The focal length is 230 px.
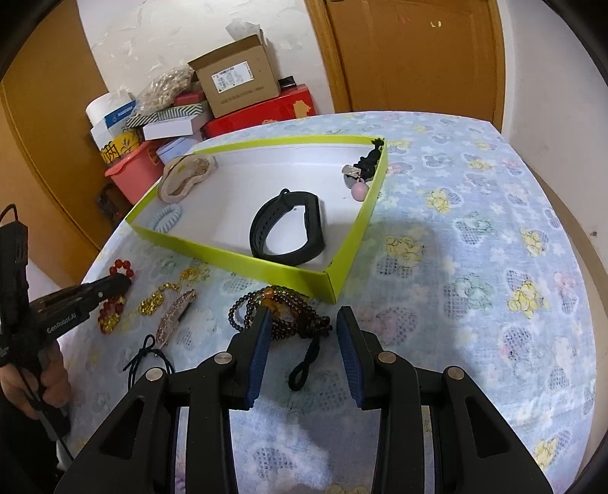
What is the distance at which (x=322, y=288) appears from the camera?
12.3cm

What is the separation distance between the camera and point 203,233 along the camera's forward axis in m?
0.213

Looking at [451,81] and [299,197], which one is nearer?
[299,197]

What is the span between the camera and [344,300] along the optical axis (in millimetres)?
135

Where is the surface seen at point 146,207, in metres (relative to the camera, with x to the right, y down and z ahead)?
(-0.211, -0.064, 0.259)

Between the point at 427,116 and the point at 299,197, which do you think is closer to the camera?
the point at 299,197

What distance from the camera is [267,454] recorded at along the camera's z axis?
3.40 inches

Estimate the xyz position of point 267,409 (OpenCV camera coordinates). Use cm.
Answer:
(-1.9, 8.2, 10.4)

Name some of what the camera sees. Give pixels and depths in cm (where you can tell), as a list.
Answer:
- dark bead bracelet [281,311]
- black wristband [288,231]: 18.0 cm
- small charm [359,178]: 18.0 cm
- wooden door [414,53]

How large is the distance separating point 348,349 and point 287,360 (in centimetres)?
4.5

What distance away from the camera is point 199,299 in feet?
0.534

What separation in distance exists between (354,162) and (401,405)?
20.8 centimetres

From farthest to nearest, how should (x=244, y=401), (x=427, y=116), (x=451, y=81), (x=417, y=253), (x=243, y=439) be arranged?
(x=451, y=81), (x=427, y=116), (x=417, y=253), (x=243, y=439), (x=244, y=401)

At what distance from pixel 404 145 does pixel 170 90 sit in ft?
2.472

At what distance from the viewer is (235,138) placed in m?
0.380

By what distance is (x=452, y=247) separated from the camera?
5.30 inches

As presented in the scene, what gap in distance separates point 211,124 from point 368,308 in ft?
2.715

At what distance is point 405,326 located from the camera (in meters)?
0.114
